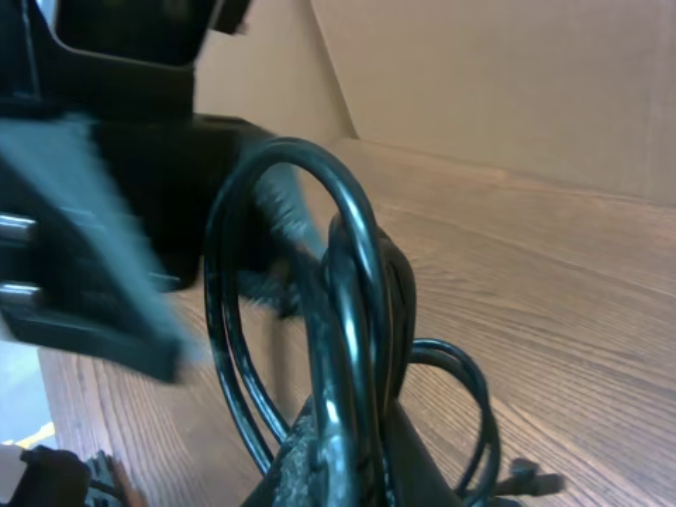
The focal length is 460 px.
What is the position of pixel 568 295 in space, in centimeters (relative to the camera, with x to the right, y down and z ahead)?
(28.4, 5.1, 54.2)

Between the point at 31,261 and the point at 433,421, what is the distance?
43.9 centimetres

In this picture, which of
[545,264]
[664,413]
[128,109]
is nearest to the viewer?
[128,109]

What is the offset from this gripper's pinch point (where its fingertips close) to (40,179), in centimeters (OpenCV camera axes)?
(-7.9, -5.2, 2.1)

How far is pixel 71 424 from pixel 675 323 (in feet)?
2.667

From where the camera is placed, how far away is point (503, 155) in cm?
78.6

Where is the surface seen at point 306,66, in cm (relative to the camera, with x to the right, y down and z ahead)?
(-7.1, -43.0, 105.7)

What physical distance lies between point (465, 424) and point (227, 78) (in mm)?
824

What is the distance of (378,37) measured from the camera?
86.9 cm

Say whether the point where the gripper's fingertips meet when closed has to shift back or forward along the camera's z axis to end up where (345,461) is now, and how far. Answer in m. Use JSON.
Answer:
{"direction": "back", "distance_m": 0.028}

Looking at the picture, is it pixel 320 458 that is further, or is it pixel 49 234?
pixel 49 234

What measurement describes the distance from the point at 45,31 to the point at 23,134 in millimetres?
32

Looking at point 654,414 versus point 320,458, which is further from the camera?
point 654,414

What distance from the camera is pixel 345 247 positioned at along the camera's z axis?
9.4 cm

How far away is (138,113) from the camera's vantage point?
0.500 feet

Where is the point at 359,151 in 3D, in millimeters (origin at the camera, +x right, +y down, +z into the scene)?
(54, -242, 1083)

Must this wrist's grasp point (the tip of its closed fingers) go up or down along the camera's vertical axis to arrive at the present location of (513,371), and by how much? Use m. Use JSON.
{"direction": "down", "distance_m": 0.095}

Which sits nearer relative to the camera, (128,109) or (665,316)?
(128,109)

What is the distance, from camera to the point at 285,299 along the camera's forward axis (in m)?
0.165

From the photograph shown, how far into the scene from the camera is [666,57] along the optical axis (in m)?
0.499

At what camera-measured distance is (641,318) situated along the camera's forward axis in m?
0.480

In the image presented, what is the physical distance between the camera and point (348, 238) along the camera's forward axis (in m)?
0.094

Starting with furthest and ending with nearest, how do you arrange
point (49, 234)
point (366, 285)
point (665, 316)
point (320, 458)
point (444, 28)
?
point (444, 28) → point (665, 316) → point (49, 234) → point (366, 285) → point (320, 458)

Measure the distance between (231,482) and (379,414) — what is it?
512mm

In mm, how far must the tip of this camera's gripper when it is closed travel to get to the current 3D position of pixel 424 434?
420

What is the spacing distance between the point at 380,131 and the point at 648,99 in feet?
1.916

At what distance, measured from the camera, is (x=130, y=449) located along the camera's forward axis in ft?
2.029
